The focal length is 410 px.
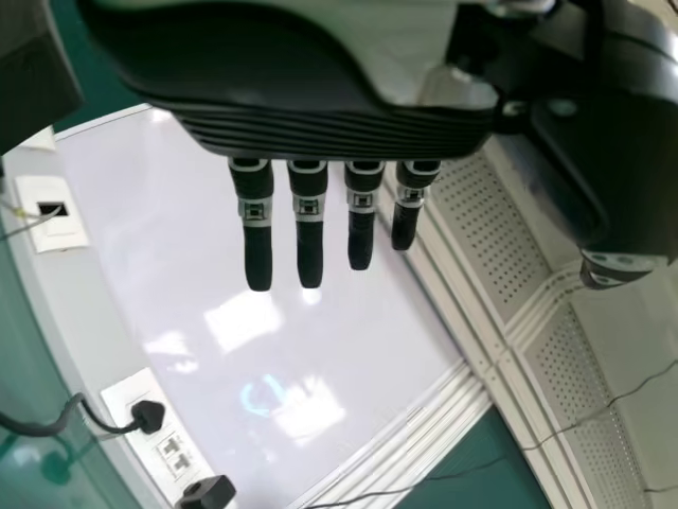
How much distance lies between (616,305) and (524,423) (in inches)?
14.42

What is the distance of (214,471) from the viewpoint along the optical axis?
0.481 m

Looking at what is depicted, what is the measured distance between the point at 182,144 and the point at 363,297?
0.392 m

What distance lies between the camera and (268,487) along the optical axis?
0.515 m

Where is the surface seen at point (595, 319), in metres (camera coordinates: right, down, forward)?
(0.613, 0.190, 0.891)

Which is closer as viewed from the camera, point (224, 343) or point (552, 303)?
point (224, 343)

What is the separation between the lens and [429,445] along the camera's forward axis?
65.1 centimetres

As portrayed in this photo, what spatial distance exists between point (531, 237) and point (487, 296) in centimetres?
25.1

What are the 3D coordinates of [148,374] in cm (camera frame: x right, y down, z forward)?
(-24.3, 16.2, 45.1)

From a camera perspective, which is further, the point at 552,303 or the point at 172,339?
the point at 552,303

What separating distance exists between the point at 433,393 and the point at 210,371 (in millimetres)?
388

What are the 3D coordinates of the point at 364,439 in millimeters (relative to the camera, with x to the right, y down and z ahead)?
(27, 314, 608)

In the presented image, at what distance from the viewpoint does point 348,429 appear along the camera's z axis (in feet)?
1.969

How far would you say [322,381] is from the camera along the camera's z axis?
606mm

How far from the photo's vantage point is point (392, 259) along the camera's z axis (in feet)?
2.431

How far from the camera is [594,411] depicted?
86.5 centimetres

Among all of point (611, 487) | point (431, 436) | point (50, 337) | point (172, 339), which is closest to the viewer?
point (50, 337)

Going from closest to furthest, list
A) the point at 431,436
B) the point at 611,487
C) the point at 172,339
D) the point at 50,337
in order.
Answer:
the point at 50,337
the point at 172,339
the point at 431,436
the point at 611,487

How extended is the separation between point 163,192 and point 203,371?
0.271 metres

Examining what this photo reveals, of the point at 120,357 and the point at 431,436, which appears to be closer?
the point at 120,357

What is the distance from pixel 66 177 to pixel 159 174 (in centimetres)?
14.4

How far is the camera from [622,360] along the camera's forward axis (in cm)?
86.4

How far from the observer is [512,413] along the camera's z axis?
729 mm
